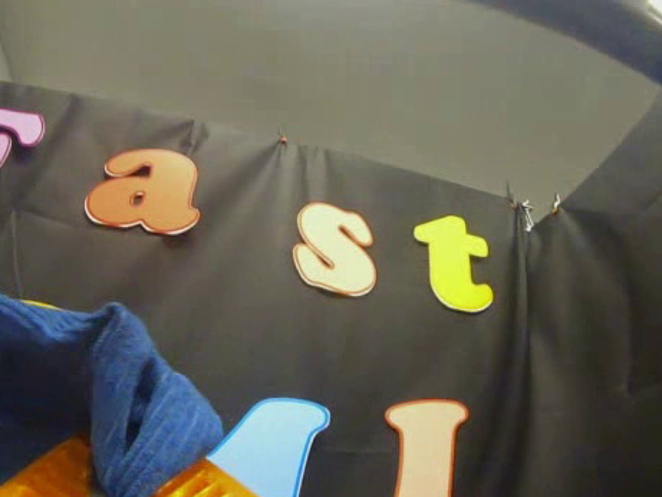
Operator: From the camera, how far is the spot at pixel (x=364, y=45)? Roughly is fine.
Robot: 216 centimeters.
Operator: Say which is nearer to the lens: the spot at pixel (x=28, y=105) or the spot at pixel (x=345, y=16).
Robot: The spot at pixel (x=28, y=105).
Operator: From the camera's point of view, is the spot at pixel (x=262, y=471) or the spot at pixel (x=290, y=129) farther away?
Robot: The spot at pixel (x=290, y=129).
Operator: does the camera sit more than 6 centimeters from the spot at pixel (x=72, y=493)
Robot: Yes.
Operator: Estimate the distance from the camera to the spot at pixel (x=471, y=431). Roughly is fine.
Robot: 71 centimeters.
